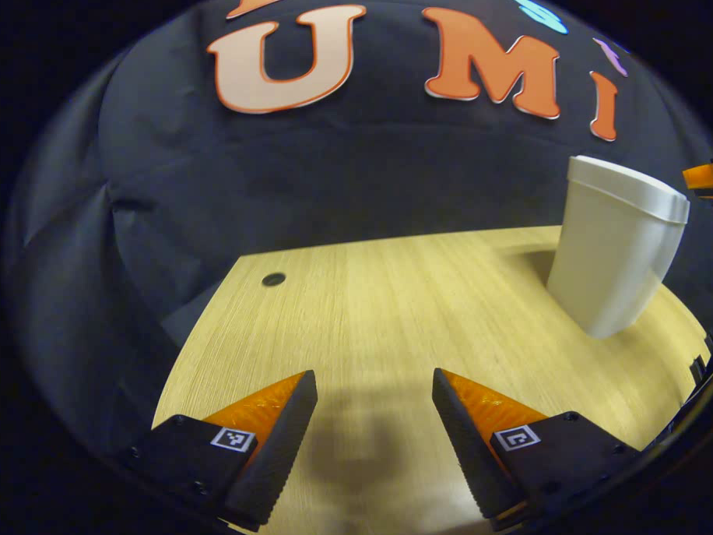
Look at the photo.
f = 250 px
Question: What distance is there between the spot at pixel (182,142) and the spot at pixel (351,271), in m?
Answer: 0.491 metres

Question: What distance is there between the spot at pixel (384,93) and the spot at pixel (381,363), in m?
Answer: 0.524 metres

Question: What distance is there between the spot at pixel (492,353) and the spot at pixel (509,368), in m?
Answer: 0.033 metres

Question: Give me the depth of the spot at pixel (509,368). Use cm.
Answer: 23.6 centimetres

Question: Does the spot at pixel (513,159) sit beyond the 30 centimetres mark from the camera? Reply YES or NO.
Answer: YES

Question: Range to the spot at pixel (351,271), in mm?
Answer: 471 millimetres

